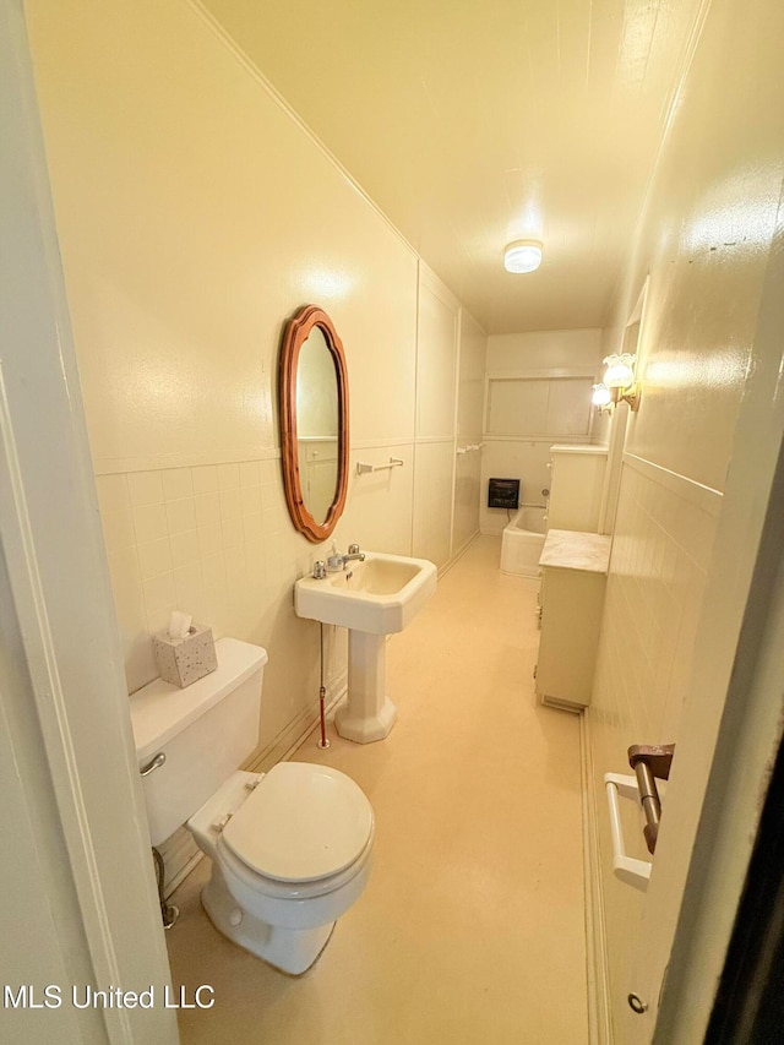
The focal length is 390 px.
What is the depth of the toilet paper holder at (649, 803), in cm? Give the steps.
Endpoints: (647, 745), (620, 880)
Actual size ≈ 20.0 cm
Size in the image = √((647 - 620)² + (880 - 745)²) = 138 px
Distance from the camera = focal length × actual size / size in the image = 390 × 20.0 / 138 = 56.5 cm
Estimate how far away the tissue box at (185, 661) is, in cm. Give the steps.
Endpoints: (156, 665), (216, 649)
Actual size ≈ 17.1 cm
Size in the image = √((216 - 156)² + (665 - 649)²) = 62 px
Distance from the camera = focal length × actual size / size in the image = 390 × 17.1 / 62 = 107.6 cm
